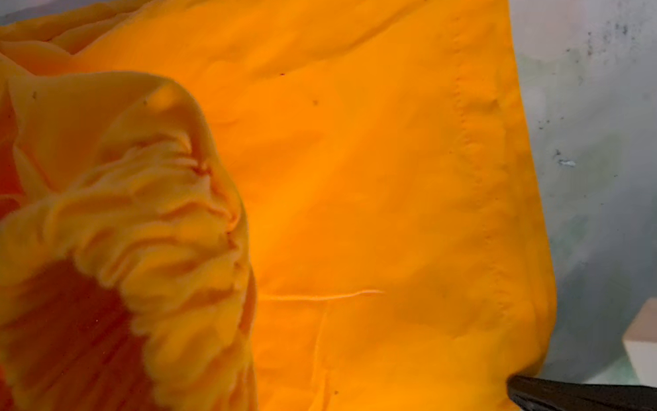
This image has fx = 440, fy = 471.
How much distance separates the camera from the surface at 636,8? Roughly 34.1 centimetres from the viewpoint.
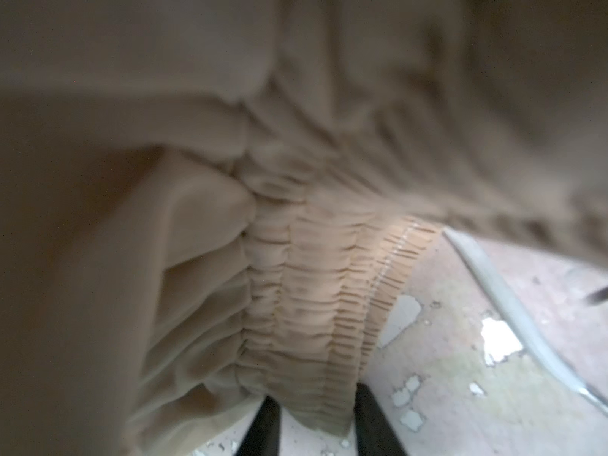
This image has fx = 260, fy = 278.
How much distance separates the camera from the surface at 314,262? Roughly 7.3 centimetres from the viewpoint.
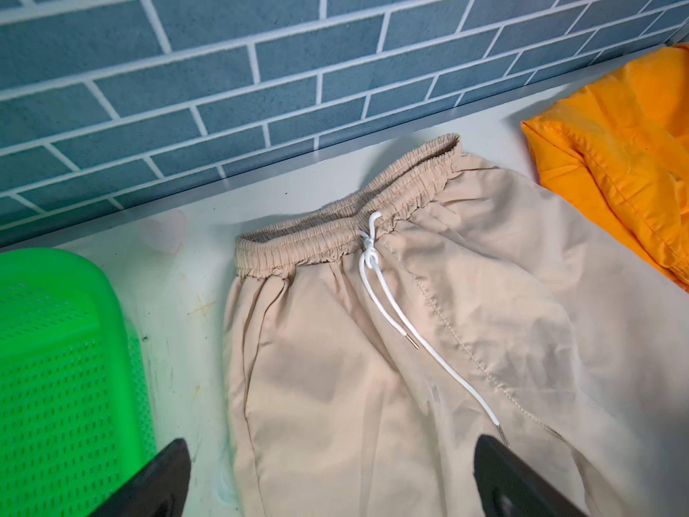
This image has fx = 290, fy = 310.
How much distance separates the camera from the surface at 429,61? Roughly 33.9 centimetres from the viewpoint.
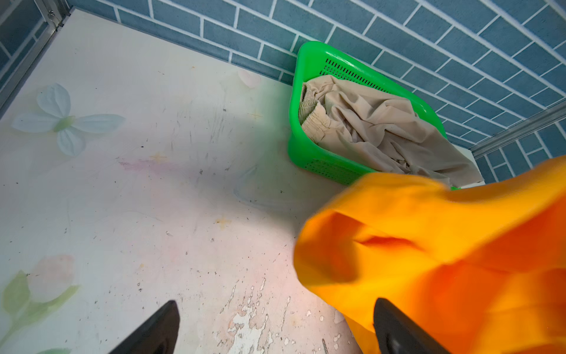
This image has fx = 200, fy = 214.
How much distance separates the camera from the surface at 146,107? Roughly 34.0 centimetres from the viewpoint.
